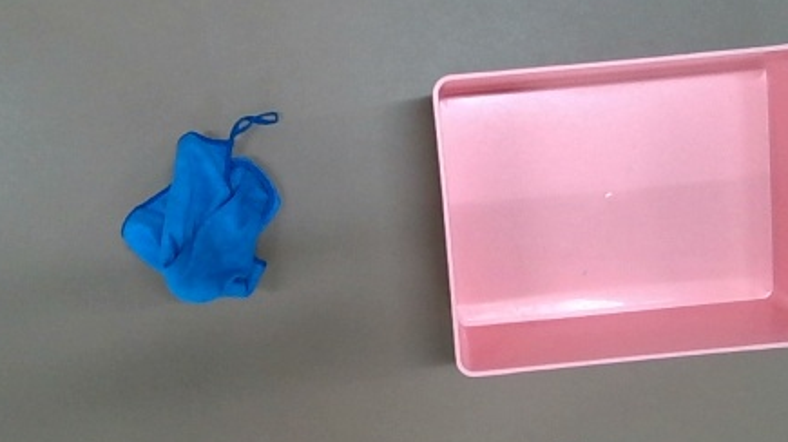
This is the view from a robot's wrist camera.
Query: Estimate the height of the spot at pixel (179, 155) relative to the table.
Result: 2 cm.
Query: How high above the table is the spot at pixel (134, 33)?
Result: 0 cm.
